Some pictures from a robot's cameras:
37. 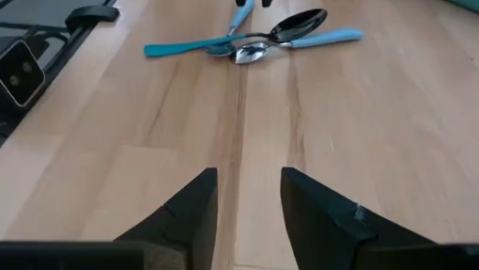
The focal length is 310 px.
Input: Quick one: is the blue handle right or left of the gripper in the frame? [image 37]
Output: right
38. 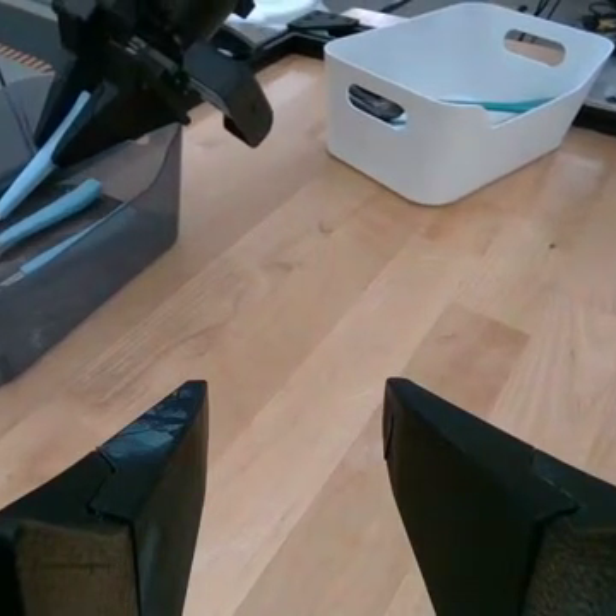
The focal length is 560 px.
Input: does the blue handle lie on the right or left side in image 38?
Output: left
